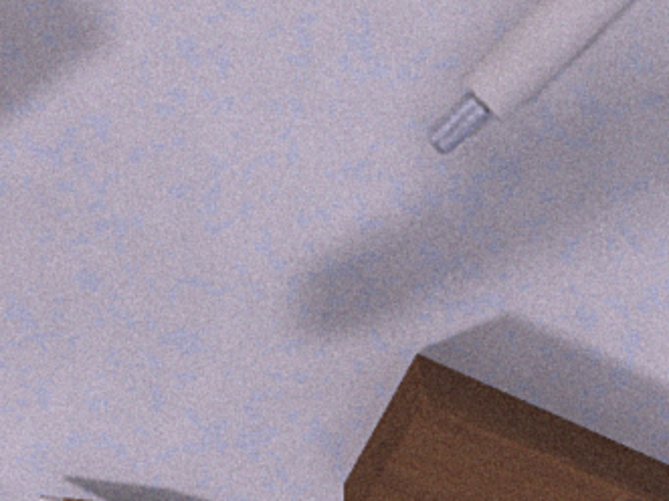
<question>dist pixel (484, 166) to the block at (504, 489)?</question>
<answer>59 mm</answer>
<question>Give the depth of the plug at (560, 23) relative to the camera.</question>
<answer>113 mm</answer>
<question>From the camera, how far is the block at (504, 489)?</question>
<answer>130 mm</answer>
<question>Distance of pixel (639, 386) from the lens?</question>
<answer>144 mm</answer>
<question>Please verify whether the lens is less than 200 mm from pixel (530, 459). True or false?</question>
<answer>True</answer>
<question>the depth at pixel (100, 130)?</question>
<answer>130 mm</answer>
